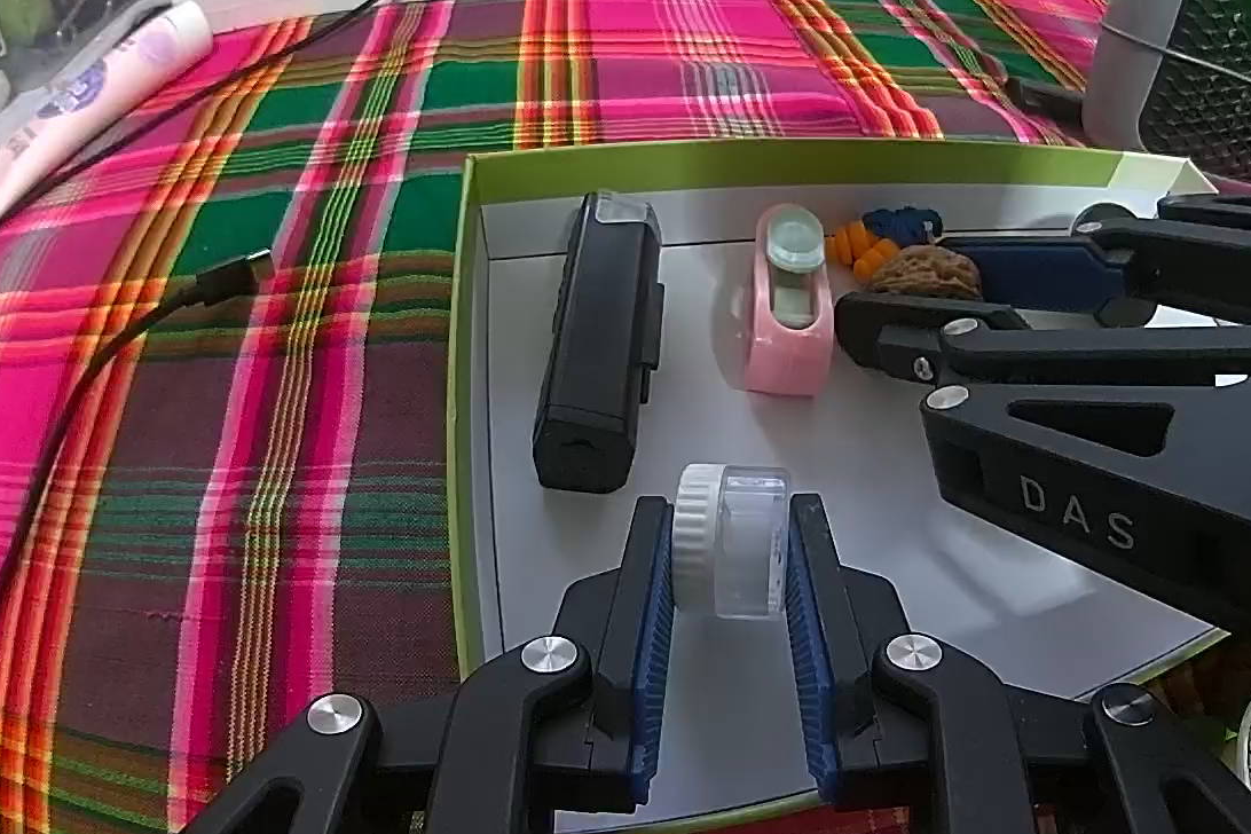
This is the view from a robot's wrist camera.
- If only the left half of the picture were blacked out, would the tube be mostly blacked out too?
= yes
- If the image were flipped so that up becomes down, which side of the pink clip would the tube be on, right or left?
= left
